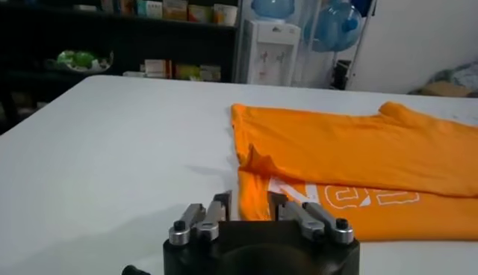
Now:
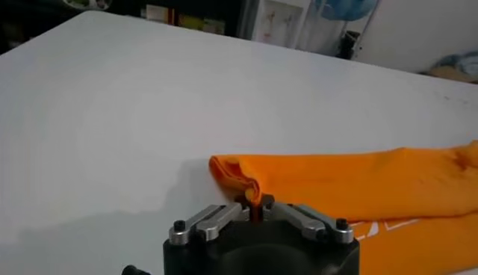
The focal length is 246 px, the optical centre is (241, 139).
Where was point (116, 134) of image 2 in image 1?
[121, 204]
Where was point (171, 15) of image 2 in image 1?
[168, 66]
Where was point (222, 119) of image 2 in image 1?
[232, 171]
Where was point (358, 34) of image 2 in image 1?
[350, 62]
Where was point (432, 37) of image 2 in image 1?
[420, 56]
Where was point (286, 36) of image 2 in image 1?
[280, 72]
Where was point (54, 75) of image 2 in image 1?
[57, 145]
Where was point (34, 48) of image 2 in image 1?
[38, 120]
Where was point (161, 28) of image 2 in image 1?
[161, 83]
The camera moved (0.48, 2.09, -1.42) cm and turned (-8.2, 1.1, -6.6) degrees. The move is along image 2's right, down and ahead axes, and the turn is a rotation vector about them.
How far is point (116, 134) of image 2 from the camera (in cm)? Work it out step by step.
Match in image 1: (121, 204)
Lens distortion: small
Without the rotation = (121, 204) rotated by (8.2, -1.1, 6.6) degrees = (113, 154)
Shift in y = 154 - 134 = 20 px
Pixels from centre = 154 - 139 = 15 px
Depth = (focal length * move down - pixels from centre * move ahead) / shift = (246 * 2.09 - 15 * (-1.42)) / 20 = (514.14 - (-21.3)) / 20 = 535.44 / 20 = 26.8 cm
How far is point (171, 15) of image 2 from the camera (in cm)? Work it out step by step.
Match in image 1: (168, 66)
Lens distortion: small
Without the rotation = (168, 66) rotated by (8.2, -1.1, 6.6) degrees = (170, 16)
Shift in x = 170 - 171 = -1 px, too small to triangulate
Depth by eye: about 163.1 cm
